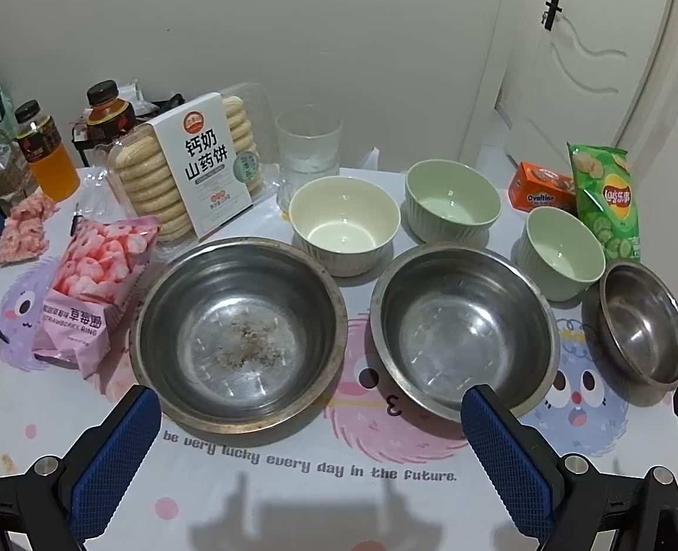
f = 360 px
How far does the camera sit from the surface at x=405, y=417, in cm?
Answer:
~29.6 cm
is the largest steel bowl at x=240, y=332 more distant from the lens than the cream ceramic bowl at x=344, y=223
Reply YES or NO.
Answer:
NO
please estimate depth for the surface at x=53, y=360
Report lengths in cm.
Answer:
~30.0 cm
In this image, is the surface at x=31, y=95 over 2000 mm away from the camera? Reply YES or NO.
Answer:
NO
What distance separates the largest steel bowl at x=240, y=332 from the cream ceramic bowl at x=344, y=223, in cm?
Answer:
~19.0 cm
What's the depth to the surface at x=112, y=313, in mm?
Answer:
~300 mm
